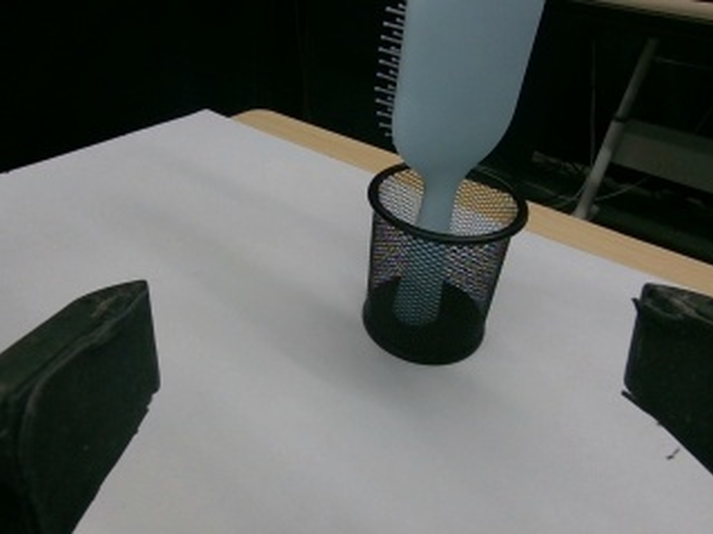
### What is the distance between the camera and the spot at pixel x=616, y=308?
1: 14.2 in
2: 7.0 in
1

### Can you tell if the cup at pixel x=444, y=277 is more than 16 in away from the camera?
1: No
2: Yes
1

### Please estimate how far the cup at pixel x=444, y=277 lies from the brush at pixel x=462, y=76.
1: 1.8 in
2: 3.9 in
2

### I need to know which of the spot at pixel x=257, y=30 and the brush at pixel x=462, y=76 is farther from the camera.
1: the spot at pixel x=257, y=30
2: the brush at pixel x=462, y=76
1

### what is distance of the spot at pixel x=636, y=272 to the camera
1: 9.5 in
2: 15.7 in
2

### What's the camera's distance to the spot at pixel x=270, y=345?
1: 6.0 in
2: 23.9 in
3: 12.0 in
3

